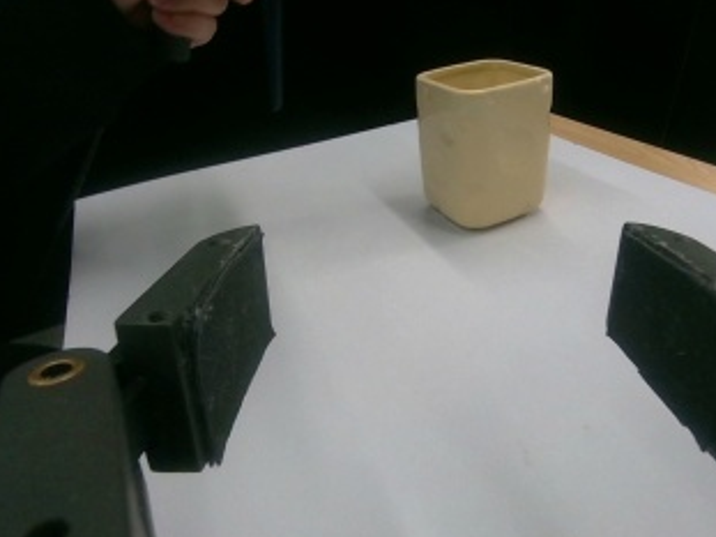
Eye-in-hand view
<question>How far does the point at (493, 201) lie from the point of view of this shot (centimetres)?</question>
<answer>37 centimetres</answer>
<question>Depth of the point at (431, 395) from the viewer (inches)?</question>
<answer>10 inches</answer>
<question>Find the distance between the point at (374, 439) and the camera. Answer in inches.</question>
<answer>9 inches</answer>
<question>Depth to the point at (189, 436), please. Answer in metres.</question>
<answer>0.07 metres</answer>
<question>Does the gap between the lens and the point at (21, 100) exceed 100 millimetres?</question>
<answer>yes</answer>
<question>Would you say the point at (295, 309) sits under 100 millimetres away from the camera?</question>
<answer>no</answer>
